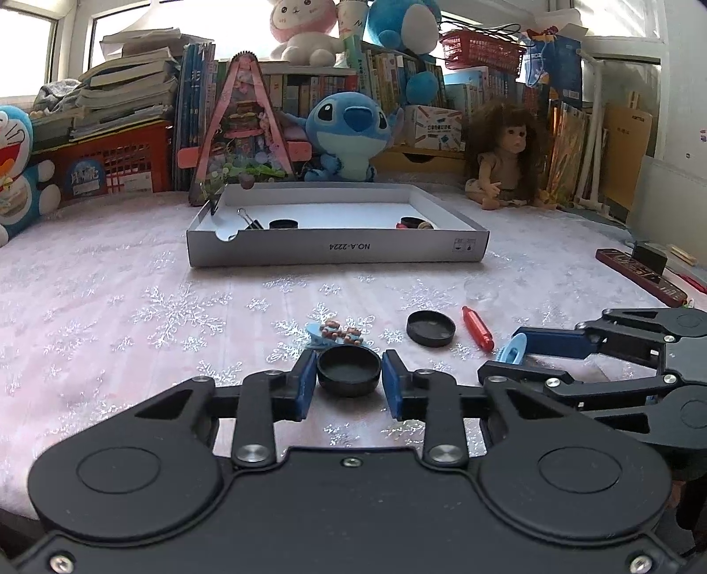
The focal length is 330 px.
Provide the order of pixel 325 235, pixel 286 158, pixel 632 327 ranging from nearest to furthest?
1. pixel 632 327
2. pixel 325 235
3. pixel 286 158

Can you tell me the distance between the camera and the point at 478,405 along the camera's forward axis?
9.3 cm

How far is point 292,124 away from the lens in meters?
0.549

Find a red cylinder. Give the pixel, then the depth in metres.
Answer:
[477,329], 0.217 metres

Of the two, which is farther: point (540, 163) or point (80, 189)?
point (540, 163)

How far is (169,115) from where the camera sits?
0.485 meters

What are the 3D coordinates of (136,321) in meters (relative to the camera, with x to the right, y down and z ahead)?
(-0.157, 0.032, 0.202)

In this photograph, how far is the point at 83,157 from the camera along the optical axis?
44.8 cm

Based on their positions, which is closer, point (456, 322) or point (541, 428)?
point (541, 428)

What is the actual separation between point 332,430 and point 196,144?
58.0 centimetres

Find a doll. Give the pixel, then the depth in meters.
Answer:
[503,159], 0.607 meters

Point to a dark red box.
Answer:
[636, 273]

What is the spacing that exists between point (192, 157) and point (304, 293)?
15.36 inches

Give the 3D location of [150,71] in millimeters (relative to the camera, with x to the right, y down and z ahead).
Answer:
(-357, -367, 417)

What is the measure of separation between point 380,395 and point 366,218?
0.315 metres

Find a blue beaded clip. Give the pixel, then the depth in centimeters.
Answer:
(336,332), 19.7 centimeters

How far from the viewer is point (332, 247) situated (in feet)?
0.985

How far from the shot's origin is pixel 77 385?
0.451 feet

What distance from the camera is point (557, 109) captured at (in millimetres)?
665

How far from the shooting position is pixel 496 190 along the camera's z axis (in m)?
0.561

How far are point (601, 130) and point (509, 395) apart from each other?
39.10 inches

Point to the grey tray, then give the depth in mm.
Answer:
(336,254), 304 mm

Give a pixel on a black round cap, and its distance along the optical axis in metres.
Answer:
(349,368), 0.170 metres
